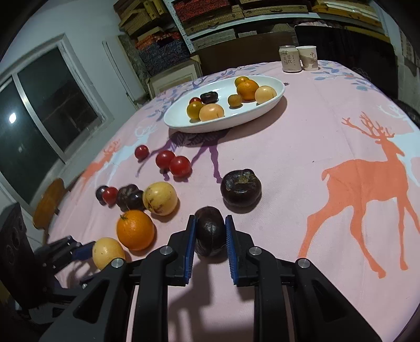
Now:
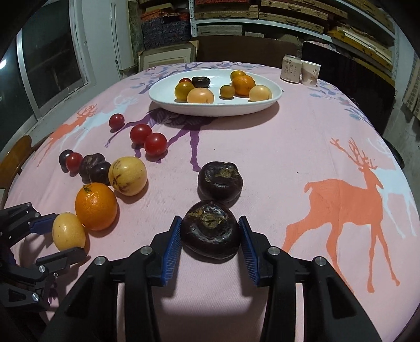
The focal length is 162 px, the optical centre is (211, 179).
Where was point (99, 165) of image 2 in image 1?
[133, 193]
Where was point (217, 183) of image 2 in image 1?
[236, 190]
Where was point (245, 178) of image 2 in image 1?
[262, 180]
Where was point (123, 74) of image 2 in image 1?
[137, 104]
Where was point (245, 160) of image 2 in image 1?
[262, 162]
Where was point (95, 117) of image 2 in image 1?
[121, 151]
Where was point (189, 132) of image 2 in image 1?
[208, 148]
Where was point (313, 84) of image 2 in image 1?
[315, 68]
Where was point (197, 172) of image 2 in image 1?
[220, 184]
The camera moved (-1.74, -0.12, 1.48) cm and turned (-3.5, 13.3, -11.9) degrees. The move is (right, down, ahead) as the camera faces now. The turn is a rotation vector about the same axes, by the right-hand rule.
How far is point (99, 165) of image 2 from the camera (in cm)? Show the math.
Match in image 1: (133, 193)
Lens distortion: too large to triangulate
Depth by eye ≈ 15.3 cm
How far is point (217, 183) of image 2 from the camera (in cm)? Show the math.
Match in image 1: (236, 190)
Lens distortion: small
Corrected for the turn = (236, 190) rotated by (3.5, -13.3, 11.9) degrees = (197, 181)
Parallax in x = 197 − 217 = -20 px
Pixels from centre = 197 − 211 = -14 px
Depth = (focal length × move right − pixels from centre × move ahead) / parallax = (162 × (-1.74) − (-14) × 1.48) / (-20) = (-281.88 − (-20.72)) / (-20) = -261.16 / (-20) = 13.1 cm
